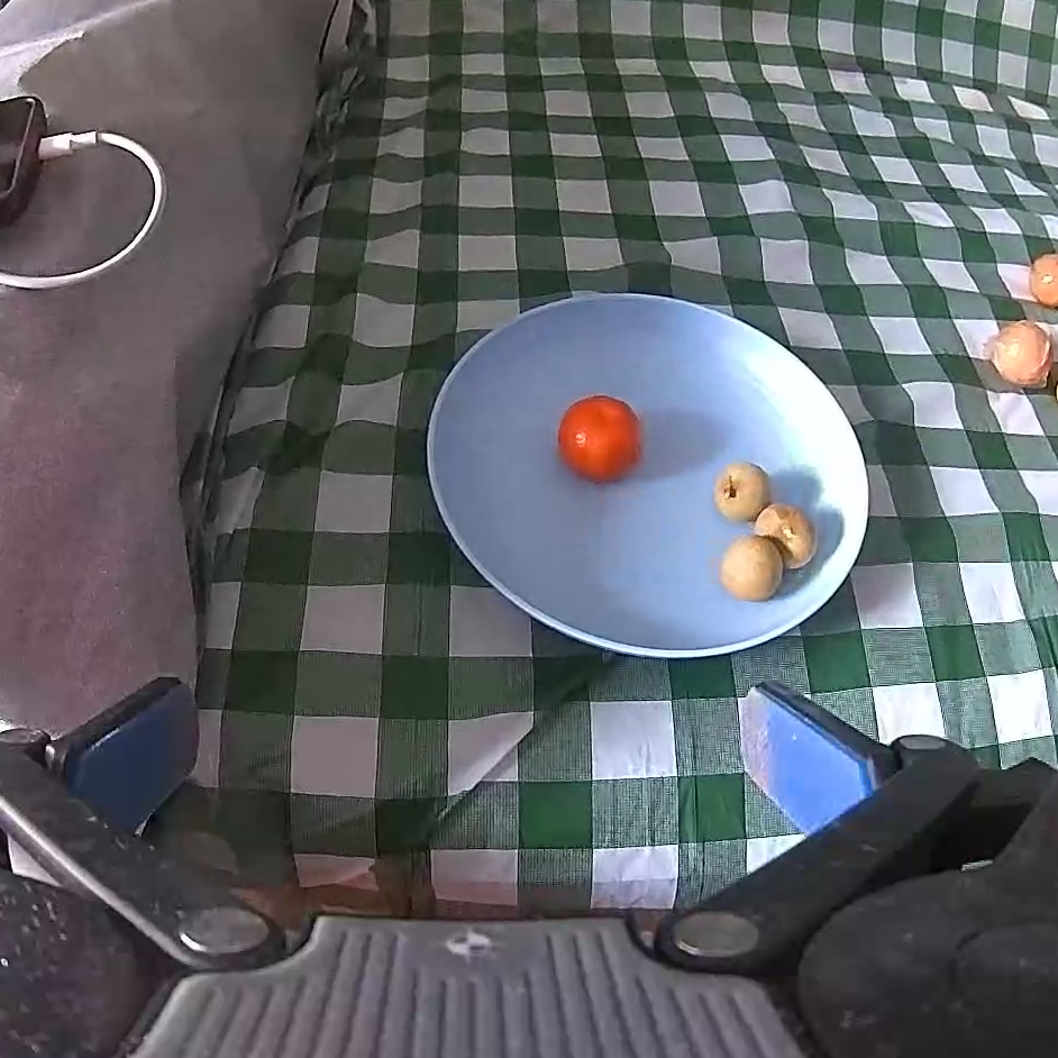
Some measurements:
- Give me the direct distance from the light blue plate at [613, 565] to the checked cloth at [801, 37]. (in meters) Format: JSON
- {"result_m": 0.540}
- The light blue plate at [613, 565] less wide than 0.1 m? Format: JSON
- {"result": false}
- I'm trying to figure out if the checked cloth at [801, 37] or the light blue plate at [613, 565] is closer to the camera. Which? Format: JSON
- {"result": "light blue plate"}
